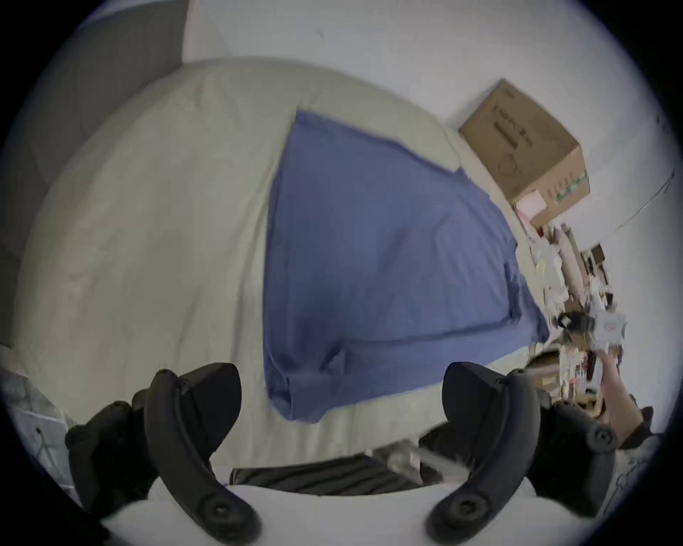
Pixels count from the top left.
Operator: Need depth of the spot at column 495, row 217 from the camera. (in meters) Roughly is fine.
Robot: Roughly 0.46 m from the viewpoint.
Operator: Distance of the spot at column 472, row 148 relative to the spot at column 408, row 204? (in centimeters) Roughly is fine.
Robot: That's roughly 100 cm.
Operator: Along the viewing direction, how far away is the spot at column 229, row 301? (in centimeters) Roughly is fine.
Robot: It's about 16 cm away.
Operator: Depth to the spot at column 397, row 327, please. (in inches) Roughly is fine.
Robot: 8 in from the camera.
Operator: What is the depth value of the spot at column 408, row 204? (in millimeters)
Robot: Close to 304 mm.
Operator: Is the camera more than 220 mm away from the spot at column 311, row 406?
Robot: No
